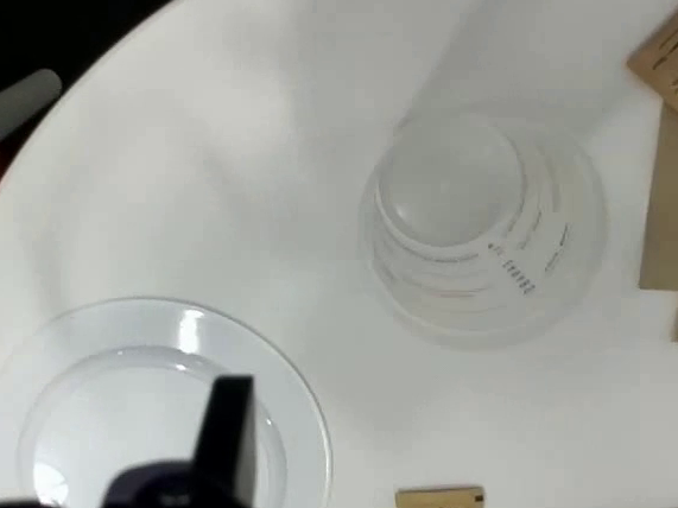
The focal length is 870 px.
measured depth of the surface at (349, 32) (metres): 0.408
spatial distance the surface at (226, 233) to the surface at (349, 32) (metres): 0.111
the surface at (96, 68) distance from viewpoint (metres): 0.400
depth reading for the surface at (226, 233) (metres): 0.428
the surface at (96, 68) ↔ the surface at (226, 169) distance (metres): 0.074
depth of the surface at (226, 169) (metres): 0.420
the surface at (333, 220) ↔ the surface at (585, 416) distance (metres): 0.170
